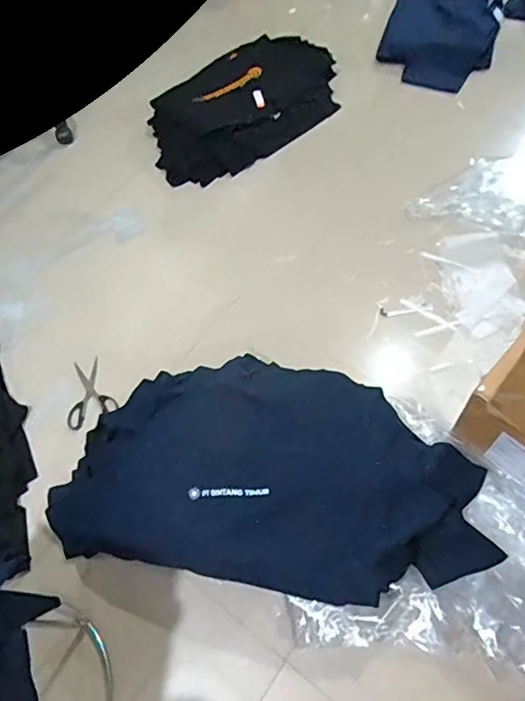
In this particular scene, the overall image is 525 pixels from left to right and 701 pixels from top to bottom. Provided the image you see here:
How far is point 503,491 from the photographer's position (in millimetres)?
1026

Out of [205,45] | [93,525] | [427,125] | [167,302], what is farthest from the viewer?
[205,45]

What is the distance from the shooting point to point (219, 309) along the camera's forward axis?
61.03 inches

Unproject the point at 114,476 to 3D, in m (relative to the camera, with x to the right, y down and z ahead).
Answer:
(-0.294, 0.251, 1.046)

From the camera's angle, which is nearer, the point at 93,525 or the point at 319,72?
the point at 93,525

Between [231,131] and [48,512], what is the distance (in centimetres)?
125.4

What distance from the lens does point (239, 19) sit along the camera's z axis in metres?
2.206

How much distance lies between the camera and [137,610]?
1034 mm

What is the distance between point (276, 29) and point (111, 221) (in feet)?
4.081

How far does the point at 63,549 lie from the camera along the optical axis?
3.635 ft

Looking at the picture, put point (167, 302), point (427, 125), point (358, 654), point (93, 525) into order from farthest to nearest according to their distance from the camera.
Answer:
point (427, 125)
point (167, 302)
point (93, 525)
point (358, 654)

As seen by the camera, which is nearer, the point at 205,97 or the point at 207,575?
the point at 207,575

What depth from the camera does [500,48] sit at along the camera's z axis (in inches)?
72.51

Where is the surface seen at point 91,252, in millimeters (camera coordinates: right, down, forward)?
(-515, -294, 1581)

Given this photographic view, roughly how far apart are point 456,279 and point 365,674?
941 millimetres

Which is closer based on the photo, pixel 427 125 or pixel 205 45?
pixel 427 125

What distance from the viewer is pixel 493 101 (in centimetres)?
188.7

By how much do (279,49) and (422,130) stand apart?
58.5 cm

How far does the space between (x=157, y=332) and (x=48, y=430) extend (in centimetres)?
38.5

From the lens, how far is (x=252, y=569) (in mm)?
980

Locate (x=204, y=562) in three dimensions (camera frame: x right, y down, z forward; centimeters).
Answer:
(-11.2, 40.4, 100.4)

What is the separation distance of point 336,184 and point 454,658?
144.3 cm

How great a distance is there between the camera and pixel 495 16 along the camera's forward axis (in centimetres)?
192.0
